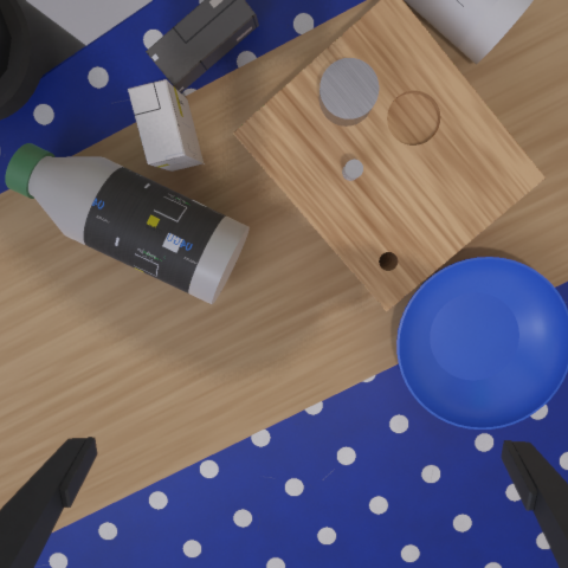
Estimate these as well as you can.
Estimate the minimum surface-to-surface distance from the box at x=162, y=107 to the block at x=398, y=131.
2.8 centimetres
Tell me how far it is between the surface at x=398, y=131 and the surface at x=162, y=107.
12.9 centimetres
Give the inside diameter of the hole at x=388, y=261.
1.1 centimetres
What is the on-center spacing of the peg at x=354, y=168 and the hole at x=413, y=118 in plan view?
4.4 centimetres
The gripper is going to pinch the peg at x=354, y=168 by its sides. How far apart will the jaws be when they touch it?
0.9 centimetres
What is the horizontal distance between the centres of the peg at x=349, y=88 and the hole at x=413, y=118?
3.8 centimetres
